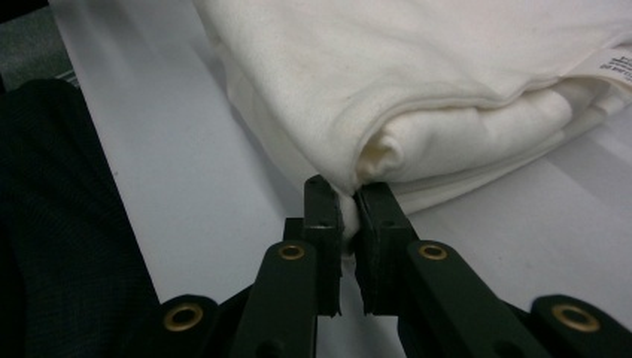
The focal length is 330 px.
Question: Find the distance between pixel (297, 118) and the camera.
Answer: Roughly 85 millimetres from the viewpoint.

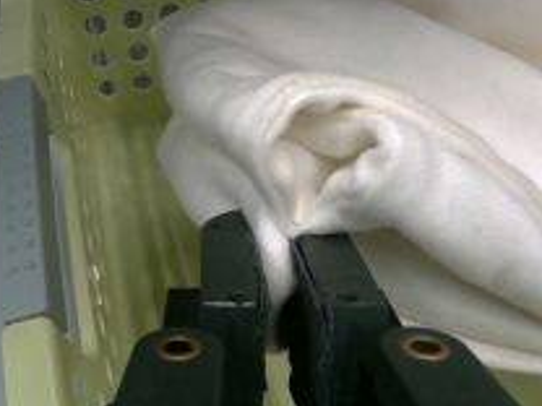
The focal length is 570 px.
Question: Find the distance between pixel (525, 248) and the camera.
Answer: Roughly 108 millimetres from the viewpoint.

